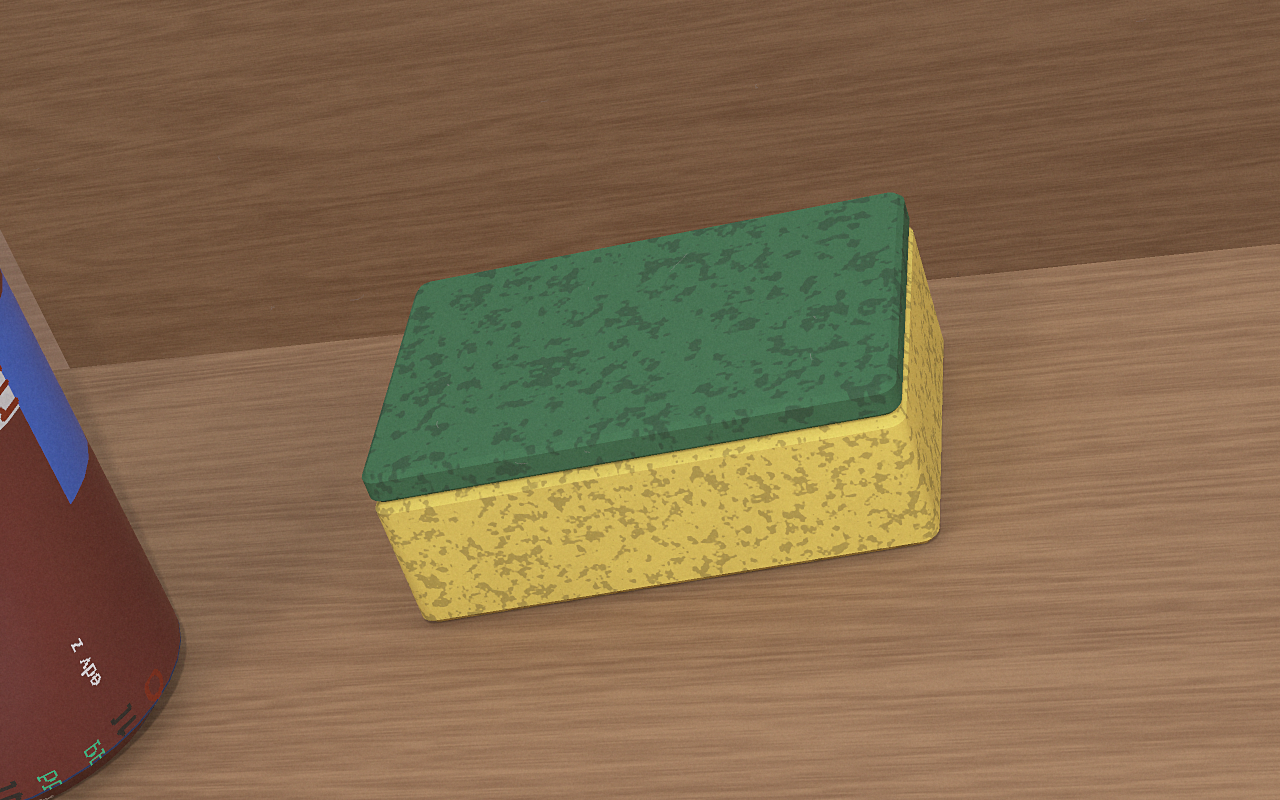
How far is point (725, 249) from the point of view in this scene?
490 millimetres

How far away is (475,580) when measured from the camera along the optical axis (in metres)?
0.474

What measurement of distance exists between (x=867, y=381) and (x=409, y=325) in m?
0.098

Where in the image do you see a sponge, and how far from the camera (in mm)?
(664, 412), 454 mm

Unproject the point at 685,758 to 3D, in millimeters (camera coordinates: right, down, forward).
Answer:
(7, 57, 436)

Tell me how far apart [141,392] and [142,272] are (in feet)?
1.149

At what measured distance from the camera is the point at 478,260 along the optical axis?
2.897 feet

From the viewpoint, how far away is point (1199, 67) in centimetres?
77.6

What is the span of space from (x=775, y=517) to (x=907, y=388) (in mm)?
31

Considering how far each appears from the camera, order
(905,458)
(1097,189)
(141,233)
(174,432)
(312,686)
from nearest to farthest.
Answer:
(905,458)
(312,686)
(174,432)
(1097,189)
(141,233)

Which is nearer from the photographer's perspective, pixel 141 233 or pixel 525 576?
pixel 525 576

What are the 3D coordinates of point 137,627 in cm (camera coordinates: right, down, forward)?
(-8.8, 4.0, 47.4)

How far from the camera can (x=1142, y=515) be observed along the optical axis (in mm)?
451

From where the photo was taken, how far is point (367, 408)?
0.548 meters

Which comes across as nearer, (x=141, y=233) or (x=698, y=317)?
(x=698, y=317)

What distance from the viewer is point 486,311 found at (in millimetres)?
496

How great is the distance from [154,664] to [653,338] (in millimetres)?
105

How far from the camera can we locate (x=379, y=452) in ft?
1.539
